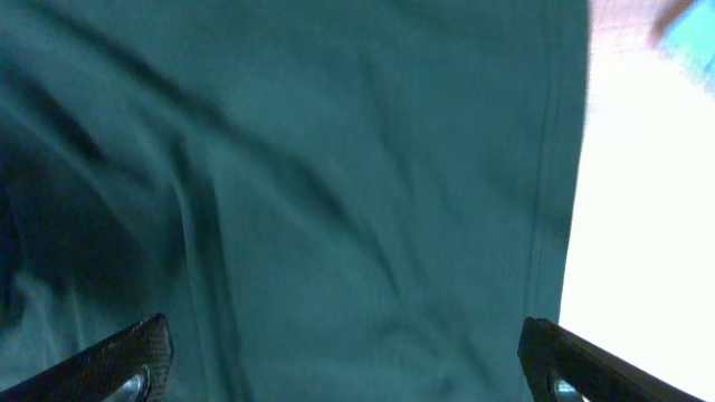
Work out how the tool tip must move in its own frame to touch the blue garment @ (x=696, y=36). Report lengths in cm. Go 15.1 centimetres right, 7.1 centimetres up and 10.4 centimetres forward.
